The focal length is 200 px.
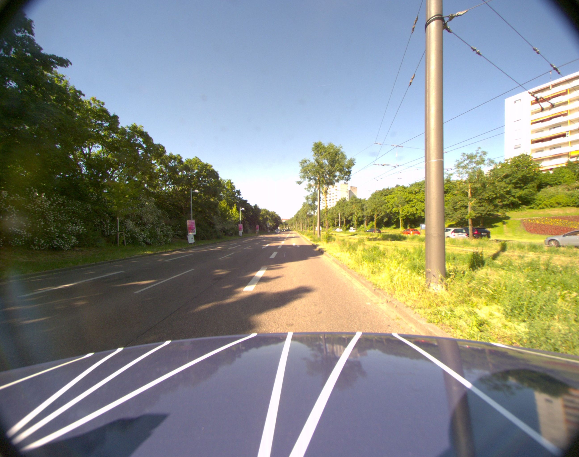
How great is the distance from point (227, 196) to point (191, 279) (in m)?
49.8

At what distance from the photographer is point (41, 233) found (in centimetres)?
1140

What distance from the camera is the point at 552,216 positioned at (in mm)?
29817

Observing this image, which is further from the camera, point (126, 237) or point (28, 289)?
point (126, 237)

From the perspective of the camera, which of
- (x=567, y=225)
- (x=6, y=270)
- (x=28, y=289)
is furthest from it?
(x=567, y=225)

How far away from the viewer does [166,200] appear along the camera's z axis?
2457 cm

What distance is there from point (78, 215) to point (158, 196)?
11018 mm

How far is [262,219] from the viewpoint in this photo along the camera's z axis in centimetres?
7078

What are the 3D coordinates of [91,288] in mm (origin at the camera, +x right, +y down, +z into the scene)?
(-6338, 1838, 6485)

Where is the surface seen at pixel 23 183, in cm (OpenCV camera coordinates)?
(-1652, -290, 1255)

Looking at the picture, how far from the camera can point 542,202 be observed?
3247 cm

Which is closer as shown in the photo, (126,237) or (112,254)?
(112,254)

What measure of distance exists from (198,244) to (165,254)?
22.1 feet

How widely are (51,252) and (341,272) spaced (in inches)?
654

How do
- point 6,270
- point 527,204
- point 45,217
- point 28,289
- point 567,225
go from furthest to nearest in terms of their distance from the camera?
point 527,204, point 567,225, point 45,217, point 6,270, point 28,289

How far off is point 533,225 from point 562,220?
3124 millimetres

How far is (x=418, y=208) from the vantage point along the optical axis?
146ft

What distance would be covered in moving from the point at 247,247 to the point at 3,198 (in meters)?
14.6

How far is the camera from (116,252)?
48.1 feet

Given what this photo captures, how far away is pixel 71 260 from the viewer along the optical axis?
464 inches

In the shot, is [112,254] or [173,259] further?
[112,254]

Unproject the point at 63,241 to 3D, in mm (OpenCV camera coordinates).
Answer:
(-13572, 661, 12125)

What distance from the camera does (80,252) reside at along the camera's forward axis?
13.0 m
